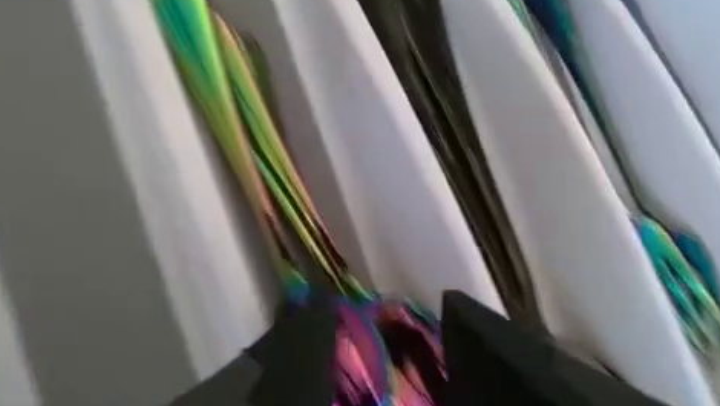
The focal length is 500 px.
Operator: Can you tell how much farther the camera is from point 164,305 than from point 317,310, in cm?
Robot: 4.8
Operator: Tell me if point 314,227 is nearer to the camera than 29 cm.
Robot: Yes.
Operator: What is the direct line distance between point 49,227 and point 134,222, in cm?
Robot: 2.1
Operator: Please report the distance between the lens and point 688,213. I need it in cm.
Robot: 20.7
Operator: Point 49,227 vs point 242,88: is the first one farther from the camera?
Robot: No.
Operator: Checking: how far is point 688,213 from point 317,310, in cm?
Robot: 18.3
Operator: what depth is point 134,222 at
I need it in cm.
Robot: 14.1
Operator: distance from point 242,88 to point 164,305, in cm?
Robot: 6.9
